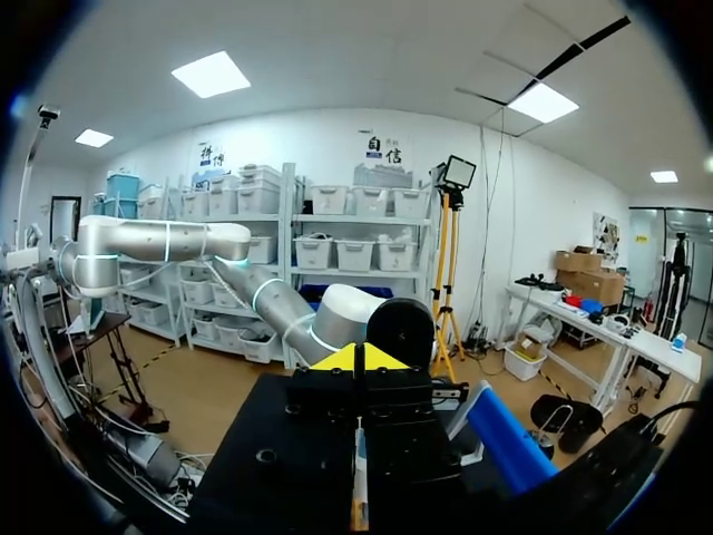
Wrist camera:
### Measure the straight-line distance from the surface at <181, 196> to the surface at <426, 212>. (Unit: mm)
About 2312 mm apart.

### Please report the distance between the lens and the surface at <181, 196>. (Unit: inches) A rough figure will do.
Around 69 in.

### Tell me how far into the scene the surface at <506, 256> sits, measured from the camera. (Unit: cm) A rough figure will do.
Looks like 243 cm.

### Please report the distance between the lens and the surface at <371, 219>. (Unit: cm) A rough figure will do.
Approximately 177 cm.

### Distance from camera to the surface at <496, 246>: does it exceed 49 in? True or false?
True.

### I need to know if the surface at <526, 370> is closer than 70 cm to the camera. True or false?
False.

